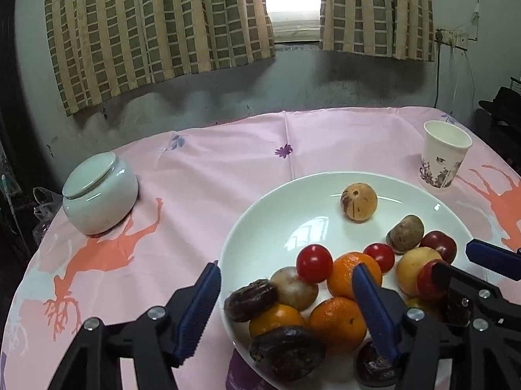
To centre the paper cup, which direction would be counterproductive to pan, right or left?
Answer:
left
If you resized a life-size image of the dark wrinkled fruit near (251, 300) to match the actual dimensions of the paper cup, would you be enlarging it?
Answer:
yes
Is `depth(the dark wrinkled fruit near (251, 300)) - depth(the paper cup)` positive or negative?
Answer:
negative
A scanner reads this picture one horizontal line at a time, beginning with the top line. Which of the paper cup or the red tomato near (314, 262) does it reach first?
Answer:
the paper cup
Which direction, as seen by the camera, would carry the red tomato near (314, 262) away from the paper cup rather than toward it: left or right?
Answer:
left
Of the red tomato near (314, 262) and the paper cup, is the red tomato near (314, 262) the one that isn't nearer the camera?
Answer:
no
